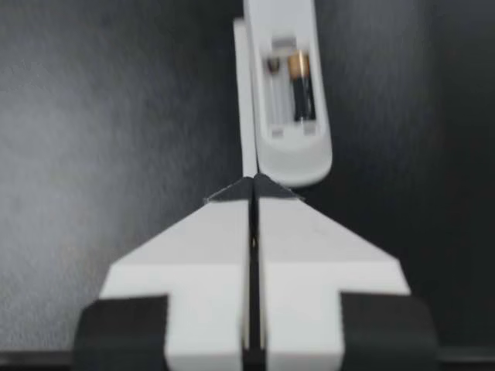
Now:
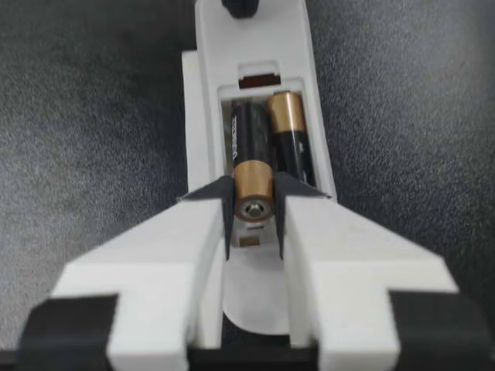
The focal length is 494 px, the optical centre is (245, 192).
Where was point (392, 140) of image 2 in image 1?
[364, 76]
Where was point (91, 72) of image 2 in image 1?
[177, 34]
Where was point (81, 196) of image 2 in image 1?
[177, 112]
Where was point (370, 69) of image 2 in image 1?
[352, 30]
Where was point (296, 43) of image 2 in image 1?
[305, 18]
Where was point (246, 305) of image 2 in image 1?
[277, 170]
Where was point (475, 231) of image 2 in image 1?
[409, 130]
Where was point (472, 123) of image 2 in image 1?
[413, 65]
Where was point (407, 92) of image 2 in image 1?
[375, 45]
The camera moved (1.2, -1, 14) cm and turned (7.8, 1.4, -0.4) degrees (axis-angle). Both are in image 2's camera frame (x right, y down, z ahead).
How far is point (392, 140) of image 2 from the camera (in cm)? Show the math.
Same point in image 1: (364, 76)
Lens distortion: small
Corrected for the turn = (364, 76) rotated by (-7.8, -1.4, 0.4) degrees = (349, 146)
Parallax in x = 349 - 392 = -43 px
Pixels from centre = 349 - 245 = 104 px
Depth = (focal length * move right - pixels from centre * move ahead) / parallax = (494 * 1.2 - 104 * 14) / (-43) = (592.8 - 1456) / (-43) = -863.2 / (-43) = 20.1 cm
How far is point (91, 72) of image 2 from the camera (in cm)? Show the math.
Same point in image 1: (177, 34)
Lens distortion: small
Corrected for the turn = (177, 34) rotated by (-7.8, -1.4, 0.4) degrees = (168, 105)
Parallax in x = 168 - 91 = 77 px
Pixels from centre = 168 - 245 = -77 px
Depth = (focal length * move right - pixels from centre * move ahead) / parallax = (494 * 1.2 - (-77) * 14) / 77 = (592.8 - (-1078)) / 77 = 1670.8 / 77 = 21.7 cm
